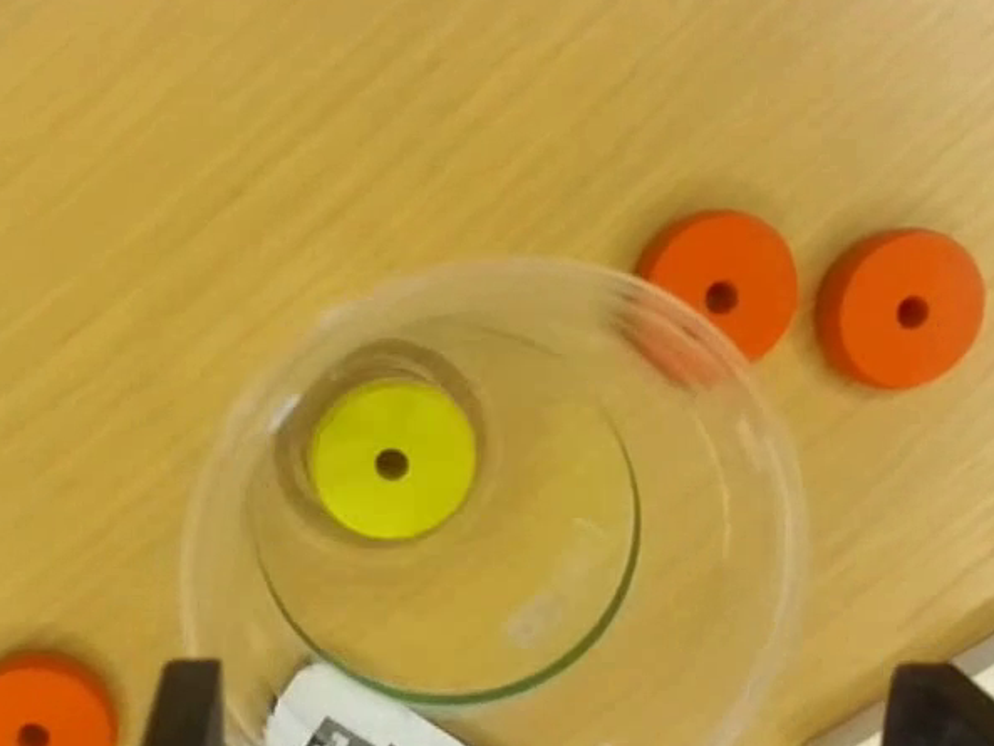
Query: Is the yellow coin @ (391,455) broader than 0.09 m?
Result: no
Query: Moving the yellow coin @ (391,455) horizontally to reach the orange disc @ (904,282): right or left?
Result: right
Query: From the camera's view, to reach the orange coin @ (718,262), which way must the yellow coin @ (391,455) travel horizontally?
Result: right
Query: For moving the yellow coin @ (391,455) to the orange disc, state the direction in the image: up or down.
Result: up
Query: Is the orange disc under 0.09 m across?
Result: yes
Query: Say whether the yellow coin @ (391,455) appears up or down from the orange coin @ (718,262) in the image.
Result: down
